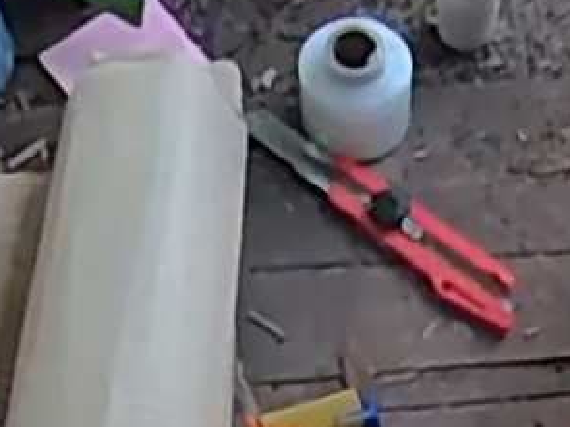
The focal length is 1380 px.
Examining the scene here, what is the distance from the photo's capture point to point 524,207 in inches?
29.86

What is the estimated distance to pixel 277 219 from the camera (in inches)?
30.14

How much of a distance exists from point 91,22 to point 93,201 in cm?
20.8

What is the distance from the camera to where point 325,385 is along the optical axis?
0.707 metres

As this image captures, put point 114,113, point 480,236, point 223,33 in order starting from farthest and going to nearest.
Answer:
point 223,33 > point 480,236 > point 114,113

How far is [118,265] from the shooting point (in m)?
0.631

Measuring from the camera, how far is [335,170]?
759mm

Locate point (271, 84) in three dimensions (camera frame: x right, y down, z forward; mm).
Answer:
(-7, -74, 808)

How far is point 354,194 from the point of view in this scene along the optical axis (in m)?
0.753

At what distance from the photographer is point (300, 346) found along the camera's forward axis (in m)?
0.719

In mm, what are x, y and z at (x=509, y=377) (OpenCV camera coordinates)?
(115, 85, 703)

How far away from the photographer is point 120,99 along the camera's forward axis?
677 millimetres

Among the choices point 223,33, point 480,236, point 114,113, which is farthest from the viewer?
point 223,33

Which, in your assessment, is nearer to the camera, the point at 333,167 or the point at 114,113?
the point at 114,113

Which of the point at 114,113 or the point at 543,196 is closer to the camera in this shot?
the point at 114,113

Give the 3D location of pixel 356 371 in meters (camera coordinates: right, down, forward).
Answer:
(0.037, 0.082, 0.710)

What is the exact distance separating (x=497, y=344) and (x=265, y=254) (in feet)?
0.439

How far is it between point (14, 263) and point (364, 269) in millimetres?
183

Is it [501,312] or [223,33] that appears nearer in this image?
[501,312]

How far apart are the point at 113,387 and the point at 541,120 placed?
1.022 feet

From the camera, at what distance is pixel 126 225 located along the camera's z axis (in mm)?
638

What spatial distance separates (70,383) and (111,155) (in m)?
0.111

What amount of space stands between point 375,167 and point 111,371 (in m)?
0.224
